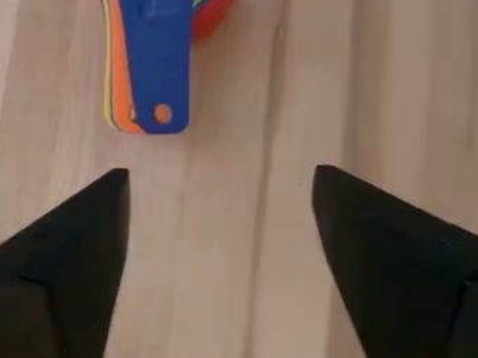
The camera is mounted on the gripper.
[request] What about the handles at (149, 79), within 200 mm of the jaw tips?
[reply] Yes
